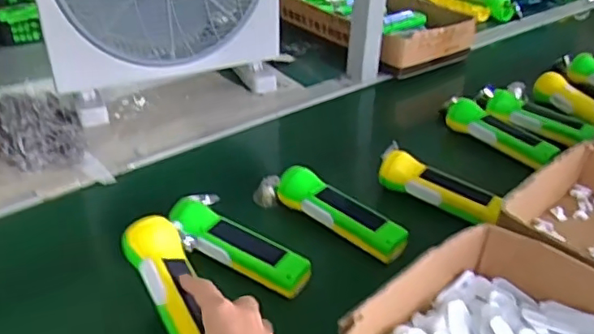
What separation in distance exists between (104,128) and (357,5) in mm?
459

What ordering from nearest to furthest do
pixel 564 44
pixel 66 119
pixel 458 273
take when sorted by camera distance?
pixel 458 273, pixel 66 119, pixel 564 44

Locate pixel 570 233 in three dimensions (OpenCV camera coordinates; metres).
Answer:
(0.325, 0.079, 0.693)

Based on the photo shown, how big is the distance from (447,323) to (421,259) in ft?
0.199

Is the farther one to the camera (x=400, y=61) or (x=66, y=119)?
(x=400, y=61)

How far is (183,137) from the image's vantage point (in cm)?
87.1

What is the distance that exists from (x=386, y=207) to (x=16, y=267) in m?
0.607

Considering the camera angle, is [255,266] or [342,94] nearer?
[255,266]

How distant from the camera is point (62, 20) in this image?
0.839 m

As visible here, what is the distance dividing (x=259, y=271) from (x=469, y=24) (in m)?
0.733

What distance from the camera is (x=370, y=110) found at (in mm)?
1089

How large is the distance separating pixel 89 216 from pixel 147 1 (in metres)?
0.379

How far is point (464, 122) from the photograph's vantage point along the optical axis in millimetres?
887

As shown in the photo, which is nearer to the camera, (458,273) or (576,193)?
(458,273)

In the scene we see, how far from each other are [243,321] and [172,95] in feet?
2.000

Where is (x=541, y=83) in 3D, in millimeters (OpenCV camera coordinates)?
(397, -135, 948)

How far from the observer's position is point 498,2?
52.44 inches

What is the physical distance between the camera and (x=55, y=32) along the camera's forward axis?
844 millimetres

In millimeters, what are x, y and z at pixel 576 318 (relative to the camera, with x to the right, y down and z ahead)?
(255, 138, 532)

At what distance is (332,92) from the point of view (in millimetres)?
1037

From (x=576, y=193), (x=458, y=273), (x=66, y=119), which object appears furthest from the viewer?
(x=66, y=119)

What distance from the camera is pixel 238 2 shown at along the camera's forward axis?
933mm

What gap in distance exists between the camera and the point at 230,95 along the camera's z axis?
0.990 meters
